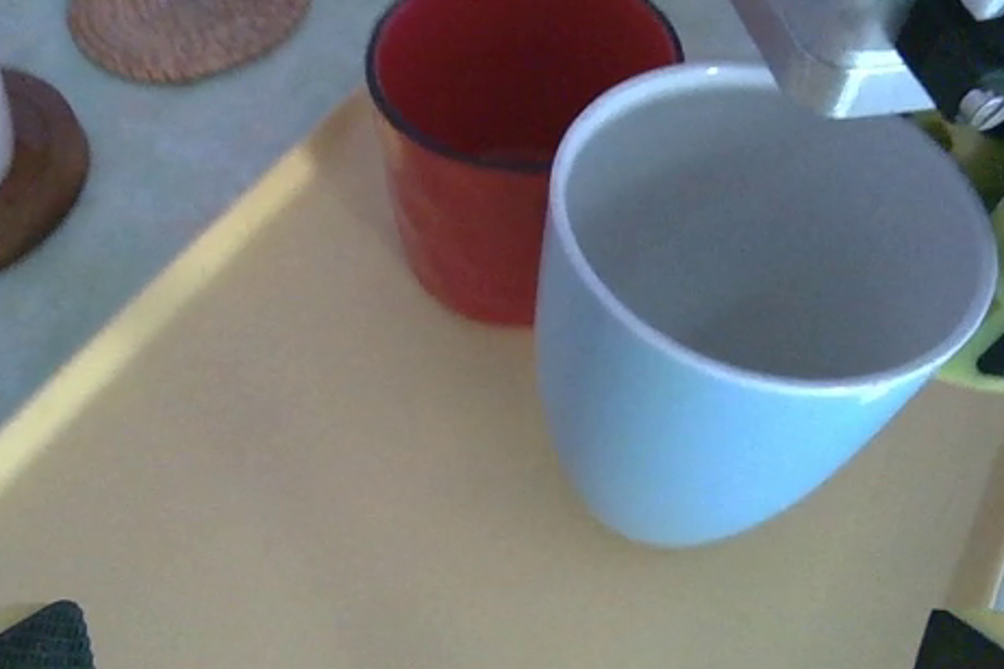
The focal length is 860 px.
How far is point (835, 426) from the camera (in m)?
0.156
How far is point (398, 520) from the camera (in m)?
0.255
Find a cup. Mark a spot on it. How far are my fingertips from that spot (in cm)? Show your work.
Where the fingertips would meet: pixel (498, 596), depth ≈ 9.5 cm
Cup: pixel (766, 270), depth ≈ 21.4 cm
Ahead = object depth - fingertip depth = 21.4 - 9.5 = 11.9 cm
Right of the fingertips ≈ 6.9 cm
Down from the fingertips ≈ -4.5 cm
Total distance = √(ahead² + right² + down²) = √(11.9² + 6.9² + (-4.5)²) = 14.5 cm
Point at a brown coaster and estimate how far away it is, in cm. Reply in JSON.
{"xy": [187, 3], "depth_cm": 37.8}
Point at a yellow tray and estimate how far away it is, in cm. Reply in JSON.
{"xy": [374, 639], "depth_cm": 23.7}
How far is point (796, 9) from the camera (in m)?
0.123
